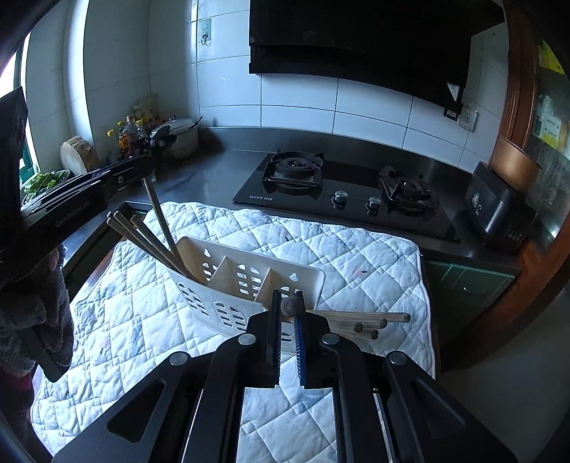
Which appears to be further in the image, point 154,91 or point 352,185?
point 154,91

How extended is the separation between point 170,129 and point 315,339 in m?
0.98

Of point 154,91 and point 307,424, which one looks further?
point 154,91

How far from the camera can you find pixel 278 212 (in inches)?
23.77

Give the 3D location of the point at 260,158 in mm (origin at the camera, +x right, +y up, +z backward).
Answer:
(-102, 366, -902)

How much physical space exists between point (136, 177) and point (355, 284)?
0.39 m

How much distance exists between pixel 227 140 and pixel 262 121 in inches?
7.51

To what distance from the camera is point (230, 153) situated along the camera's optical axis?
3.115ft

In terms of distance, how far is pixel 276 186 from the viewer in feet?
2.34

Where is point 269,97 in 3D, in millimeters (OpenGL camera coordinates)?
(-61, 633, -806)

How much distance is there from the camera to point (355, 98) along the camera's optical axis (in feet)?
2.40

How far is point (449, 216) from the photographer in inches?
25.33

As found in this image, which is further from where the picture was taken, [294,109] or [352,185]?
[294,109]

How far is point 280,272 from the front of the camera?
0.27m

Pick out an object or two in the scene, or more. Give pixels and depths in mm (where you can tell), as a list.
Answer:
- black gas hob [342, 191]: 645 mm
- chopstick [292, 306]: 109 mm
- black appliance [499, 206]
- white slotted utensil holder [250, 256]: 266 mm
- white quilted cloth [357, 256]: 456 mm
- pot [179, 138]: 798 mm

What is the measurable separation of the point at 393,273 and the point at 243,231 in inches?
13.65

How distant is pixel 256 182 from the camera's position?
72.3 centimetres

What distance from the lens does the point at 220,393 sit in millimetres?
53
